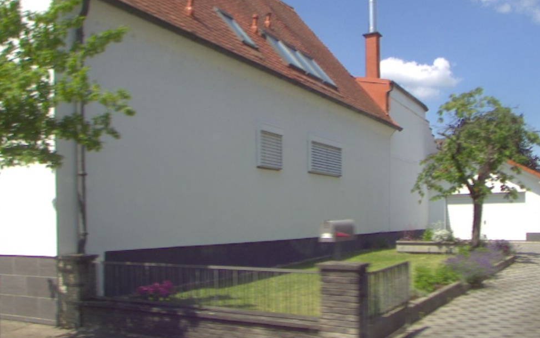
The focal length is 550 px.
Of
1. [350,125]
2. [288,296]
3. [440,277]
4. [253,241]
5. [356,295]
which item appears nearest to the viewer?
[356,295]

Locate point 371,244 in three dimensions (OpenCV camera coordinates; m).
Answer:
(3.37, 2.43, 18.08)

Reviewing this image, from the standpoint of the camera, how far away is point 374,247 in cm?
1780

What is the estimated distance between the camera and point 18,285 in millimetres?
8075

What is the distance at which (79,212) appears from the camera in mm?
7990

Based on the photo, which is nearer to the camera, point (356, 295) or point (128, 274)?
point (356, 295)

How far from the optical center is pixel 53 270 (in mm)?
7711

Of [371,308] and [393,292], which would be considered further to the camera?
[393,292]

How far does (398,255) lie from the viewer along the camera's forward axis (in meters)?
15.1

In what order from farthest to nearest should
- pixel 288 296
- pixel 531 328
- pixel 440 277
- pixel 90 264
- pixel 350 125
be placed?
pixel 350 125
pixel 440 277
pixel 288 296
pixel 90 264
pixel 531 328

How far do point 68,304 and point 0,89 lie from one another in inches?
134

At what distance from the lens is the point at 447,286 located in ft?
31.1

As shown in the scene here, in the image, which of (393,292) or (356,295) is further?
(393,292)

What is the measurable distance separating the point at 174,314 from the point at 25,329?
2471mm

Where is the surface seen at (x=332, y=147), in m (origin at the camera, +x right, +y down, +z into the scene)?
(1.79, -0.57, 15.67)

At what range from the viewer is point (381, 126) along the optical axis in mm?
19247

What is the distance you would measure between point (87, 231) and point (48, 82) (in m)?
2.86

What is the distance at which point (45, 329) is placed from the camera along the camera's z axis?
7.45 meters

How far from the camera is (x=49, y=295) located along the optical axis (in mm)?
7752

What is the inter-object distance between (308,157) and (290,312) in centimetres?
816

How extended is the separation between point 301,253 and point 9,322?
7.70 metres

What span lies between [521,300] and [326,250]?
6776 millimetres

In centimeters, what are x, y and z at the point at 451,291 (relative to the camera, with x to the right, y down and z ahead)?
(306, 199, 907)
